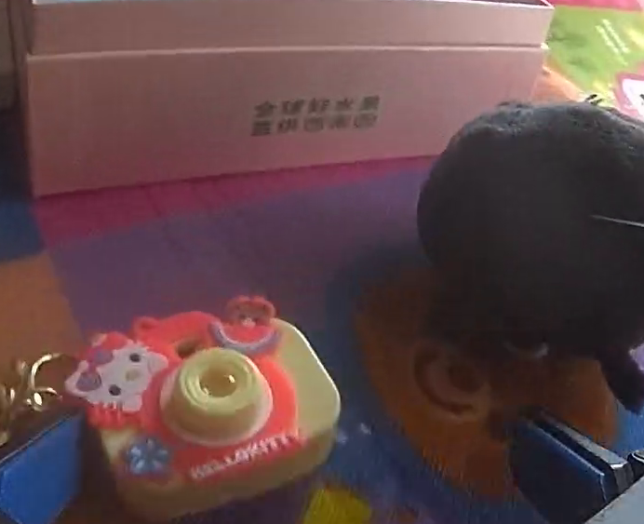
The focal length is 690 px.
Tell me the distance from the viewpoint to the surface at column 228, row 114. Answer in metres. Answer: 0.220 metres
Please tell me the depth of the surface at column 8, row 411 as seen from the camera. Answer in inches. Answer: 6.1 inches
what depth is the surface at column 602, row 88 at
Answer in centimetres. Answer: 48.5 centimetres
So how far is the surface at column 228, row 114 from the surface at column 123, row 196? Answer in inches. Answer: 1.7 inches
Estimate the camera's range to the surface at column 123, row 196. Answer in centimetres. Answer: 22.1 centimetres
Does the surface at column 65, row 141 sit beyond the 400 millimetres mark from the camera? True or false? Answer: False
